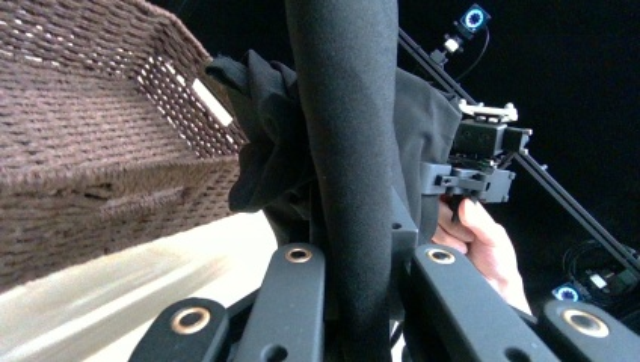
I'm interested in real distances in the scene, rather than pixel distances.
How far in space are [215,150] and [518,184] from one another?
1.120m

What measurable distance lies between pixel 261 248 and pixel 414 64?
106.4cm

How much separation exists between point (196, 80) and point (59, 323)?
320 millimetres

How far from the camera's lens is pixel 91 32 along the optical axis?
1.253ft

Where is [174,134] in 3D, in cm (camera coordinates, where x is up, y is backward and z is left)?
(6.4, -45.5, 20.1)

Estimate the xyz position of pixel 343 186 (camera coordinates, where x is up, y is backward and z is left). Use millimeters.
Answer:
(-1, -66, -5)

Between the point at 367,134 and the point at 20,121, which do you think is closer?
the point at 367,134

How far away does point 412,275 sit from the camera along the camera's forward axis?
0.073 metres

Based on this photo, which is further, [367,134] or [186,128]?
[186,128]

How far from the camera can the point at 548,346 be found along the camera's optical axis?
52 mm

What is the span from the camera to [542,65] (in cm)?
107.2

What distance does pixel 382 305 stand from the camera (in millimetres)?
72

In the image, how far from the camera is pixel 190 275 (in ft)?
1.062

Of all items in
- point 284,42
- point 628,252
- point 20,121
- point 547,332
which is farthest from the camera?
point 284,42

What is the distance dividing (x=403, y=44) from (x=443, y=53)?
0.145m

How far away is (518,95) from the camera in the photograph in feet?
3.665

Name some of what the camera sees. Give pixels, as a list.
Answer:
- thick vertical band (347,151)

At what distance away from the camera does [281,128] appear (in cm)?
10.8
